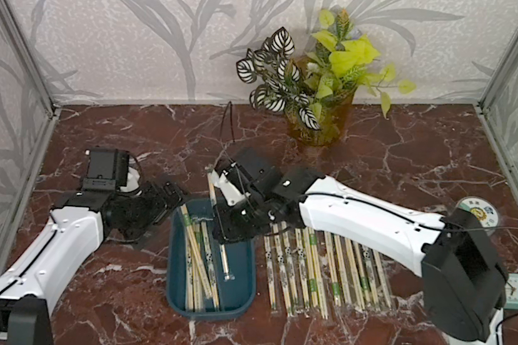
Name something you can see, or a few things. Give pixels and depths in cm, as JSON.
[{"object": "amber glass vase", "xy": [332, 114], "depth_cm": 118.3}, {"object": "green artificial plant", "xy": [336, 62], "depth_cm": 97.8}]
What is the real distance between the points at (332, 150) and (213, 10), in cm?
44.0
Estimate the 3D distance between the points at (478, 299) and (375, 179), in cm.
57.2
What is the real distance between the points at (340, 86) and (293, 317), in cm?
48.9
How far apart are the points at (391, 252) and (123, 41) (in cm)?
83.5
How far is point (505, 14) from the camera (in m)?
1.073
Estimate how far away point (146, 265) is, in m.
0.941
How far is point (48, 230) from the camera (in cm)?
56.5
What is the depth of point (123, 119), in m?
1.200
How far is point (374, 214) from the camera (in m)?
0.563
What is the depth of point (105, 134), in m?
1.169
